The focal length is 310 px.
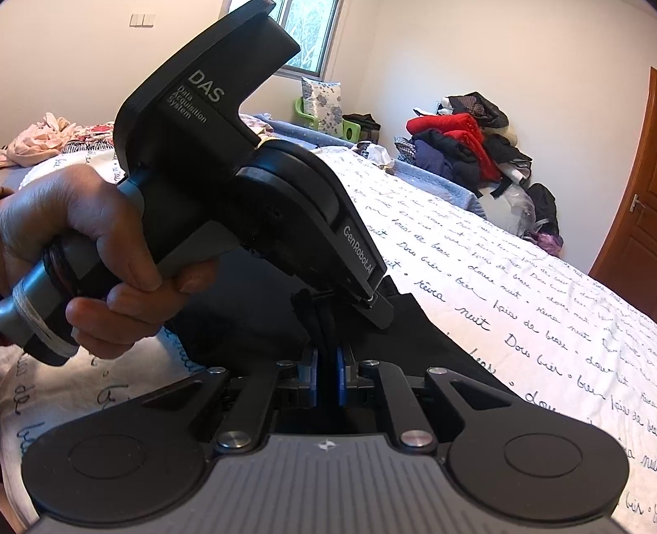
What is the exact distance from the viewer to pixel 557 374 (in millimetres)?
270

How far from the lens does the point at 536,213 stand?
1.87 meters

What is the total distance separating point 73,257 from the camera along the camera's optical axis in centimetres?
9.9

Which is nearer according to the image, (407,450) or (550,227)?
(407,450)

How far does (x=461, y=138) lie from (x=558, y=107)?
1.10m

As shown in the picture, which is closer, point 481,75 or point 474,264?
point 474,264

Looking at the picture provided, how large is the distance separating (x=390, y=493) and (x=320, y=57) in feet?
11.02

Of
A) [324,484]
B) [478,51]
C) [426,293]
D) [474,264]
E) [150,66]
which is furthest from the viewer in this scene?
[478,51]

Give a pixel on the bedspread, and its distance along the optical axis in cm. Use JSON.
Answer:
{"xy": [517, 296], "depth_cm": 41.8}

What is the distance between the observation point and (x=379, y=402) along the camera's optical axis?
0.08 meters

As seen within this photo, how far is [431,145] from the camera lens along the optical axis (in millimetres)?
1938

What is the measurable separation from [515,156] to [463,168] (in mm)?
486

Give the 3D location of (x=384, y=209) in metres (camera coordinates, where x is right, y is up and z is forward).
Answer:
(0.116, 0.120, 0.627)

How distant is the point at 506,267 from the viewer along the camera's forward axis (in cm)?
51.3

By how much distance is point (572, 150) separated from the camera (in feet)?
5.79

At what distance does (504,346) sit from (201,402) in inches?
13.27

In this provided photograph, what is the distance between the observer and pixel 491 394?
0.07 m

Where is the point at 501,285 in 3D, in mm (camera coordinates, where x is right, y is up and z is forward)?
(278, -28, 440)
